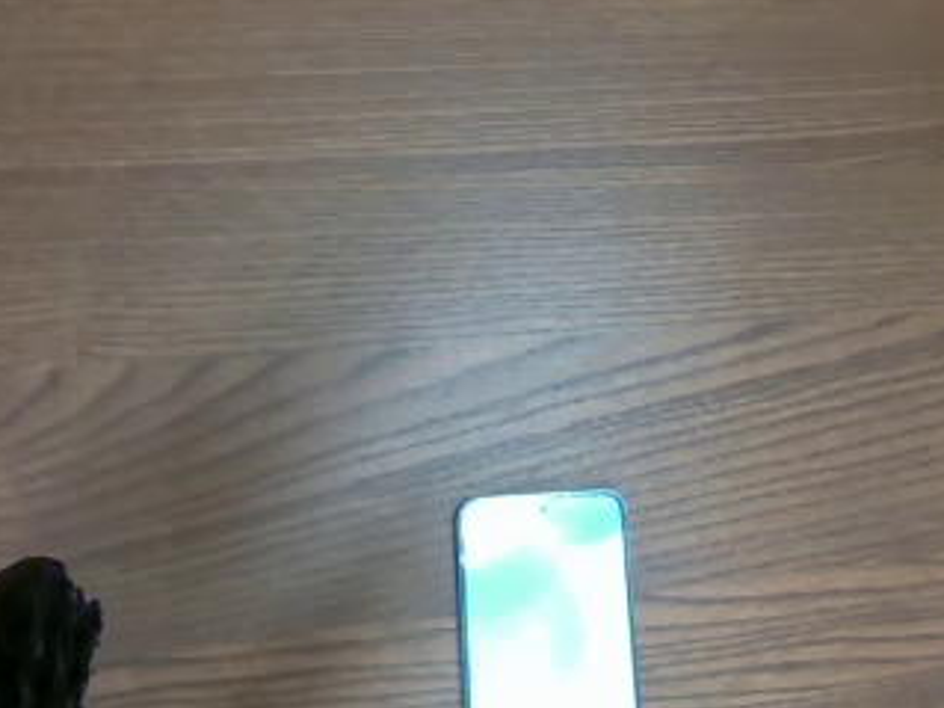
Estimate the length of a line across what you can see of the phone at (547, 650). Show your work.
Real size: about 7.6 cm
Opposite edges: (462, 655), (633, 646)
Apparent size = sqrt((633 - 462)^2 + (655 - 646)^2) = 171 px
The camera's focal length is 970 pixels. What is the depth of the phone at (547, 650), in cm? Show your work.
Distance = focal length * real size / apparent size = 970 * 7.6 / 171 = 43.1 cm
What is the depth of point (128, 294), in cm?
42.5
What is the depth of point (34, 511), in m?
0.398
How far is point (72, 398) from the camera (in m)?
0.411
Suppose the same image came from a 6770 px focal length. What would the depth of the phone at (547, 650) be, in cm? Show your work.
Distance = focal length * real size / apparent size = 6770 * 7.6 / 171 = 300.9 cm
